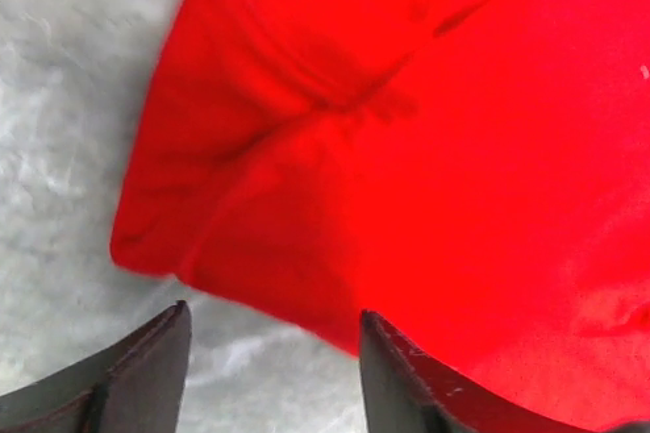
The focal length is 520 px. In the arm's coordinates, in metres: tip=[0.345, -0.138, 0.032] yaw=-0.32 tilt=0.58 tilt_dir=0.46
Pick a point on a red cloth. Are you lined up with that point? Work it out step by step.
Red cloth: at (451, 137)
Going straight down, the gripper lands at: (260, 301)
Gap right in the image ~ 0.063 m
Gap up in the image ~ 0.045 m
Image right, in the arm's axes = (cos(yaw), sin(yaw)) = (cos(-0.32), sin(-0.32)) = (0.949, -0.315)
Image up, in the arm's axes = (-sin(yaw), cos(yaw)) = (0.315, 0.949)
Move = gap right * image right + gap up * image up = 0.063 * (0.949, -0.315) + 0.045 * (0.315, 0.949) = (0.074, 0.023) m
Goal = tip + move = (0.345, -0.138) + (0.074, 0.023) = (0.419, -0.115) m
Length of the move = sqrt(0.074**2 + 0.023**2) = 0.077 m
Lined up (within 0.02 m)? 0.077 >= 0.02, so no
